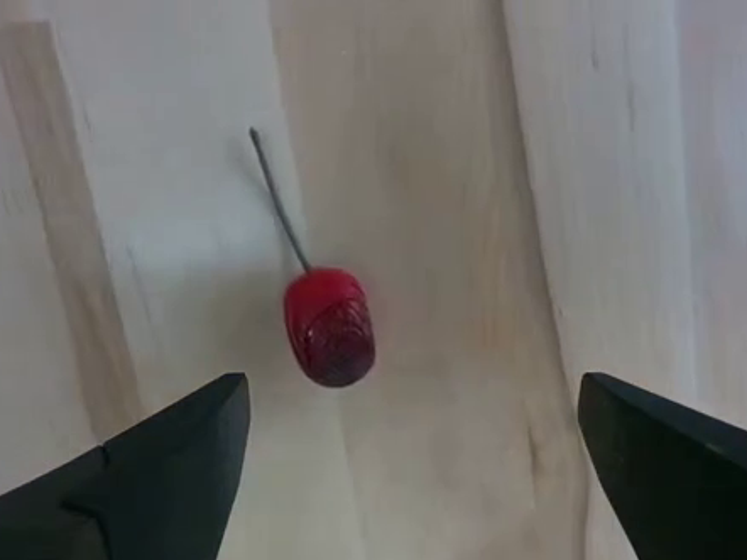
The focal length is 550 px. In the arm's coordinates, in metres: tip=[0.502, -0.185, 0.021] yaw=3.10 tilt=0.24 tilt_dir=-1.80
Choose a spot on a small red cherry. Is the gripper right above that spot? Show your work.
Small red cherry: pixel (332, 330)
Going straight down, the gripper lands at: (420, 370)
Error right in the picture ≈ -0.020 m
Error up in the picture ≈ 0.012 m
Picture right, in the arm's axes = (cos(yaw), sin(yaw)) = (cos(3.10), sin(3.10)) = (-0.999, 0.042)
Picture up, in the arm's axes = (-sin(yaw), cos(yaw)) = (-0.042, -0.999)
Move = error right × picture right + error up × picture up = -0.020 × (-0.999, 0.042) + 0.012 × (-0.042, -0.999) = (0.019, -0.013) m
Target = tip + move = (0.502, -0.185) + (0.019, -0.013) = (0.521, -0.198) m
Distance to move = √(0.019² + (-0.013)²) = 0.023 m
Lined up (within 0.02 m)? 0.023 ≥ 0.02, so no
